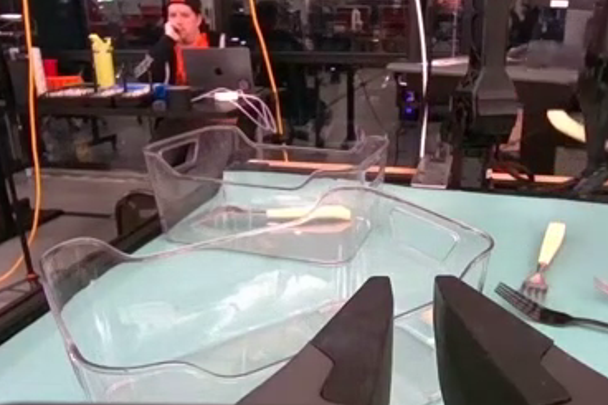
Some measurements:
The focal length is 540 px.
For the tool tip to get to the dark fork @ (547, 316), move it 15 cm right, 19 cm down and 30 cm forward.
